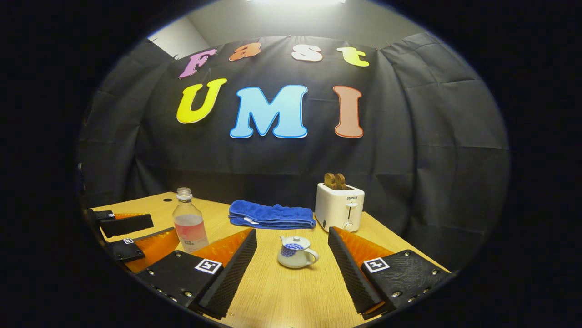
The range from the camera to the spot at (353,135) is 640 mm.
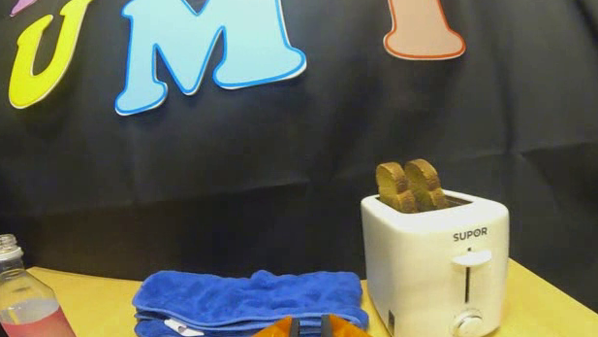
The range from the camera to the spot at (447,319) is 238 mm.
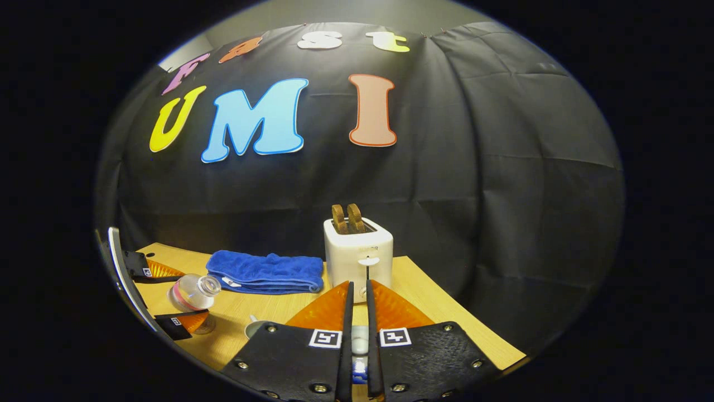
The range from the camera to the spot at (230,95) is 382 mm.
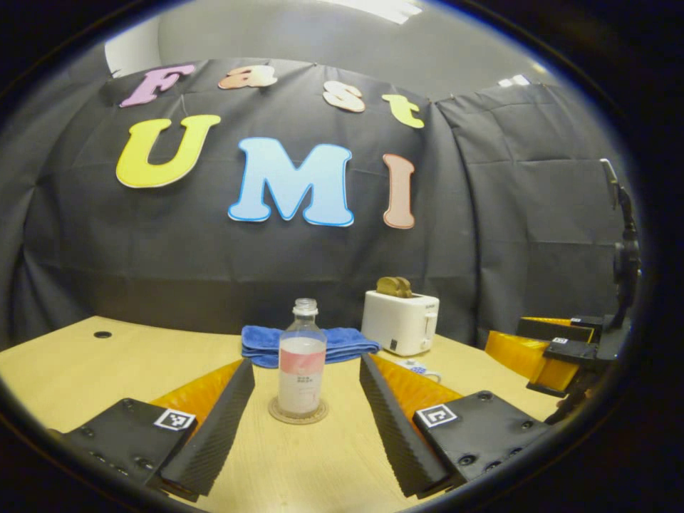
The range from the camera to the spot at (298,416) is 258 mm.
